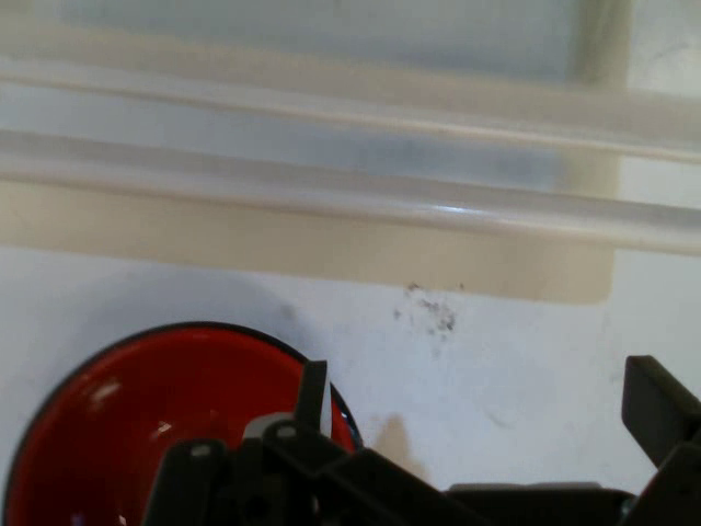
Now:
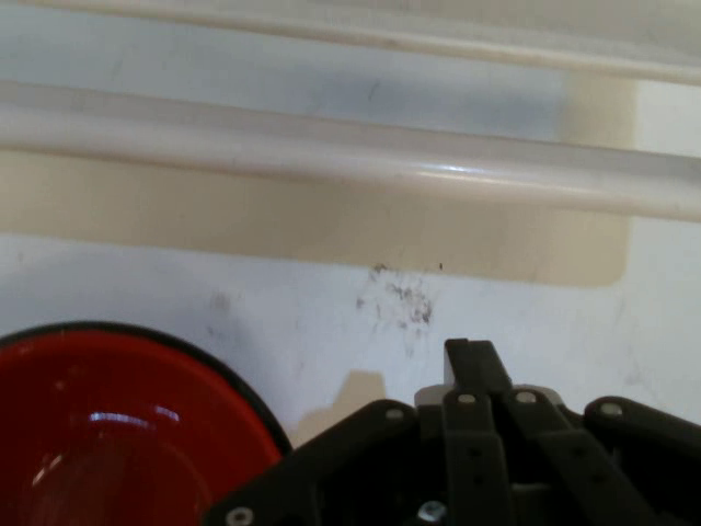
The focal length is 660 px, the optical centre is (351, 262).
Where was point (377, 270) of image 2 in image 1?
[411, 288]
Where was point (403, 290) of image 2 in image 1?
[432, 305]
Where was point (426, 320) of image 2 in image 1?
[450, 328]
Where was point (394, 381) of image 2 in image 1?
[423, 377]
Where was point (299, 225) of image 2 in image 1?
[348, 252]
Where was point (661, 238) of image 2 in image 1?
[638, 265]
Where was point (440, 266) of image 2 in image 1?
[462, 287]
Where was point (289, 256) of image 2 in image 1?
[341, 277]
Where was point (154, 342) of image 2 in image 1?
[251, 338]
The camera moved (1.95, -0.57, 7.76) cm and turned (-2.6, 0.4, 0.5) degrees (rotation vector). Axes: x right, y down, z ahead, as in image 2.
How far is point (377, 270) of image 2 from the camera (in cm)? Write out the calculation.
Match in image 1: (411, 288)
Lens distortion: small
Corrected for the turn = (411, 288) rotated by (2.6, -0.4, -0.5) degrees = (406, 258)
Disparity in x = 406 − 377 = 29 px
Pixels from centre = 406 − 351 = 55 px
Depth = (focal length × move right − pixels from centre × move ahead) ÷ disparity = (660 × 1.95 − 55 × 7.76) ÷ 29 = (1287 − 426.8) ÷ 29 = 860.2 ÷ 29 = 29.7 cm
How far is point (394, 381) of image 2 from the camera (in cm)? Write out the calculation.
Match in image 1: (423, 377)
Lens distortion: small
Corrected for the turn = (423, 377) rotated by (2.6, -0.4, -0.5) degrees = (419, 346)
Disparity in y = 346 − 381 = -35 px
Pixels from centre = 346 − 262 = 84 px
Depth = (focal length × move down − pixels from centre × move ahead) ÷ disparity = (660 × (-0.57) − 84 × 7.76) ÷ (-35) = (-376.2 − 651.84) ÷ (-35) = -1028.04 ÷ (-35) = 29.4 cm
